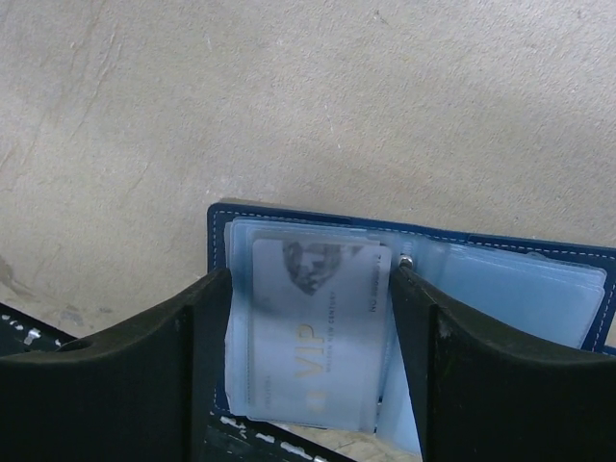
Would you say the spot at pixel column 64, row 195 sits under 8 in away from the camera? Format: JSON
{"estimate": true}
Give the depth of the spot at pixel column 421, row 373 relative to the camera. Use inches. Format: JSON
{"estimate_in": 4.3}
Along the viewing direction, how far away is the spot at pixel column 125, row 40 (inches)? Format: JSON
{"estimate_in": 5.6}
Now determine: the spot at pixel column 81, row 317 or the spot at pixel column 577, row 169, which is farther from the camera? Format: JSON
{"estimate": "spot at pixel column 81, row 317"}
